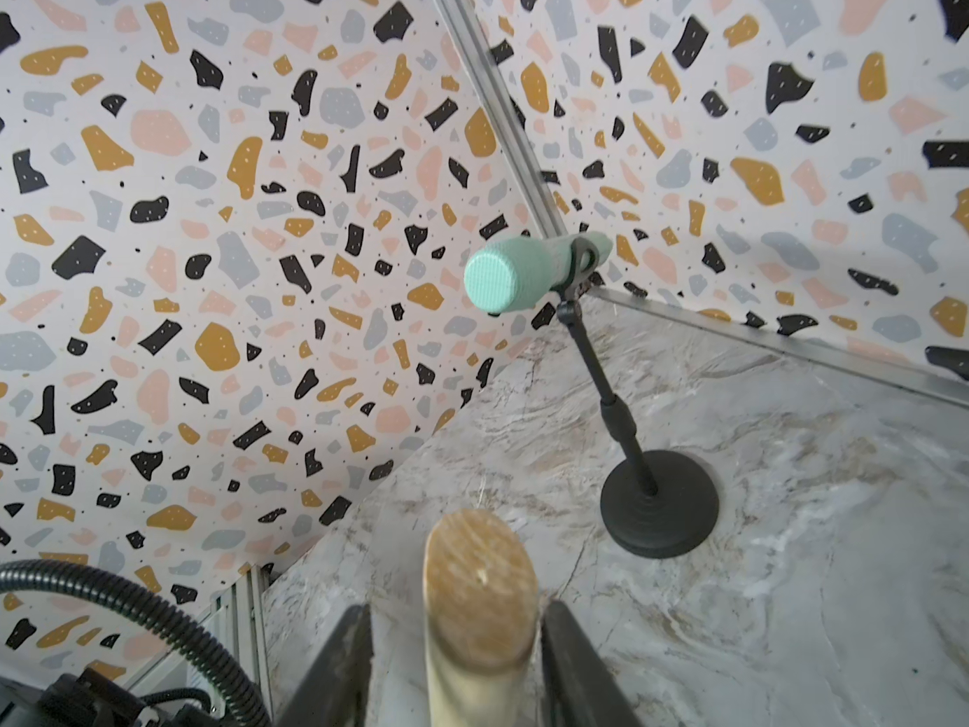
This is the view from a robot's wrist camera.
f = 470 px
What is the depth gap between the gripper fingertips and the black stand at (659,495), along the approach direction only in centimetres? 31.3
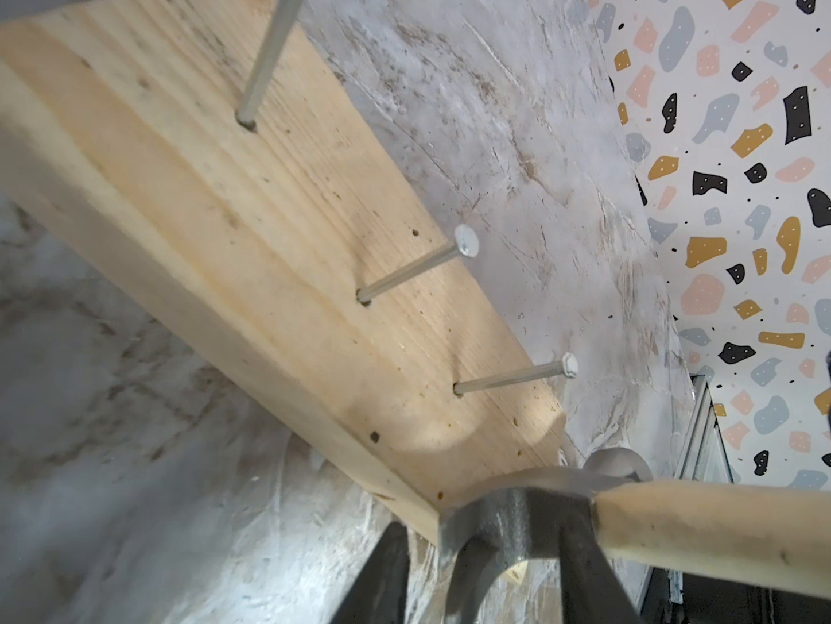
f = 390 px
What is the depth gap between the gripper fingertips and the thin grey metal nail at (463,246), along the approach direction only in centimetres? 2.0
